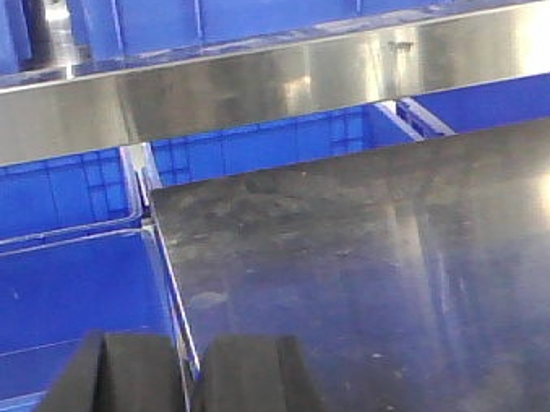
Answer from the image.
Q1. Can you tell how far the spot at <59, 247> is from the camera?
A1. 109.4cm

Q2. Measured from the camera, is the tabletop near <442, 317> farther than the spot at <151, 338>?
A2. yep

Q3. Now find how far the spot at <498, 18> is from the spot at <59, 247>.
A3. 68.1cm

